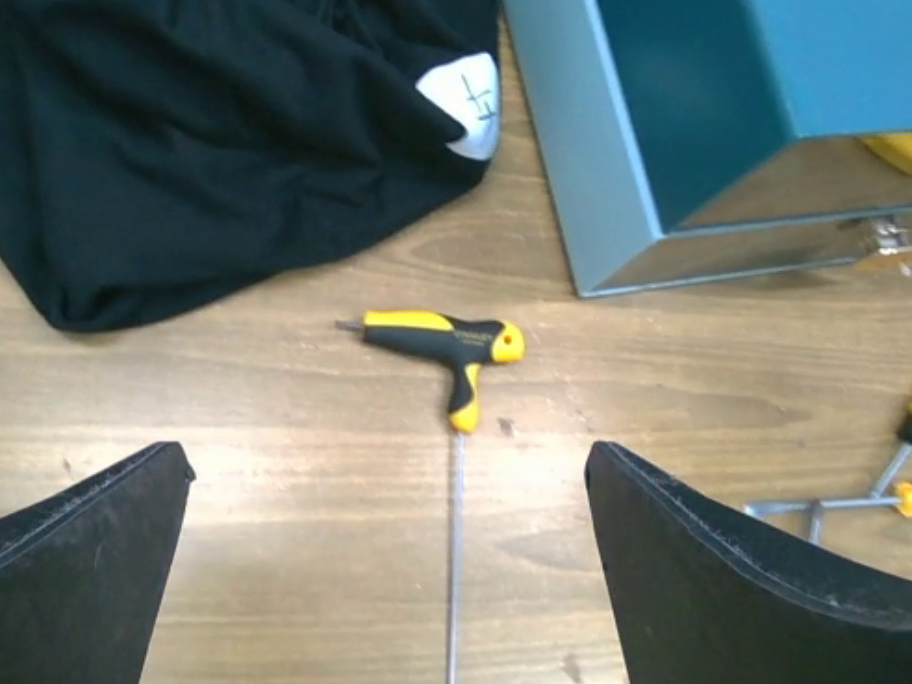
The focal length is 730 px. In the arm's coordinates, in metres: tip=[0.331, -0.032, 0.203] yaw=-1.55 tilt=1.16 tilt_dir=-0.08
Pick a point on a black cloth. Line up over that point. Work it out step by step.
Black cloth: pixel (175, 112)
Spot straight below the gripper: (305, 520)
Offset right in the image ~ -0.067 m
Offset up in the image ~ 0.164 m
Image right, in the arm's axes = (cos(yaw), sin(yaw)) = (cos(-1.55), sin(-1.55)) = (0.021, -1.000)
Image up, in the arm's axes = (-sin(yaw), cos(yaw)) = (1.000, 0.021)
Move = offset right * image right + offset up * image up = -0.067 * (0.021, -1.000) + 0.164 * (1.000, 0.021) = (0.163, 0.070) m
New position = tip + move = (0.331, -0.032) + (0.163, 0.070) = (0.494, 0.038) m
Length of the move = sqrt(0.163**2 + 0.070**2) = 0.177 m
Already lined up (within 0.02 m)? 0.177 >= 0.02, so no
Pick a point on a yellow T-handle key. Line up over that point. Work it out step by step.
Yellow T-handle key: pixel (447, 340)
Spot straight below the gripper: (305, 520)
Offset right in the image ~ 0.062 m
Offset up in the image ~ 0.084 m
Image right, in the arm's axes = (cos(yaw), sin(yaw)) = (cos(-1.55), sin(-1.55)) = (0.021, -1.000)
Image up, in the arm's axes = (-sin(yaw), cos(yaw)) = (1.000, 0.021)
Move = offset right * image right + offset up * image up = 0.062 * (0.021, -1.000) + 0.084 * (1.000, 0.021) = (0.085, -0.060) m
New position = tip + move = (0.331, -0.032) + (0.085, -0.060) = (0.416, -0.092) m
Length of the move = sqrt(0.085**2 + (-0.060)**2) = 0.104 m
Already lined up (within 0.02 m)? 0.104 >= 0.02, so no
